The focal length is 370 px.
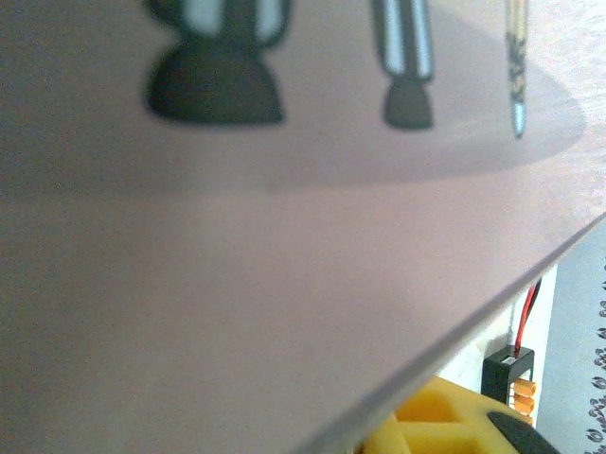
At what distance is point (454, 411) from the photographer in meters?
0.062

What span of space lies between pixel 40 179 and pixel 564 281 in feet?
1.960

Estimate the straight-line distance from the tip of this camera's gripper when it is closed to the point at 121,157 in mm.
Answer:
65

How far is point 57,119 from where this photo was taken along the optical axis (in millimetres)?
54

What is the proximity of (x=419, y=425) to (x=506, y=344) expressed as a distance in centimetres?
31.0

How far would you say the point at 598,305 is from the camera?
46.3cm

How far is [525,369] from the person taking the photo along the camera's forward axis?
0.974 feet

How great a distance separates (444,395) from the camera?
66mm

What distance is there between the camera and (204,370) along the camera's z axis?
0.053 m

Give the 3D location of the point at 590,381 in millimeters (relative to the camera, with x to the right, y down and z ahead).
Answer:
(355, 183, 446)

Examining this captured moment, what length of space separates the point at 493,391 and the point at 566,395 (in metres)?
0.274

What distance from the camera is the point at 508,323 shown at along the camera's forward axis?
0.315 metres

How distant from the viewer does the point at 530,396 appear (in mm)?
288

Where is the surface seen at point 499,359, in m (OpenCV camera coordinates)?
(0.155, 0.099, 0.282)

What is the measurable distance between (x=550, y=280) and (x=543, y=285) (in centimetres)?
3.5

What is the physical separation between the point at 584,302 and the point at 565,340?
0.055 meters

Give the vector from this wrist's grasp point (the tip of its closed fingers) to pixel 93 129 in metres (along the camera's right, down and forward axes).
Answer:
(-0.032, -0.050, -0.038)

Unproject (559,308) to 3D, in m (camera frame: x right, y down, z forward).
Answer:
(0.348, 0.105, 0.489)

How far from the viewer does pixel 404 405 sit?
66mm

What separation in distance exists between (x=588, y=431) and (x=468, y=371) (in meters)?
0.314
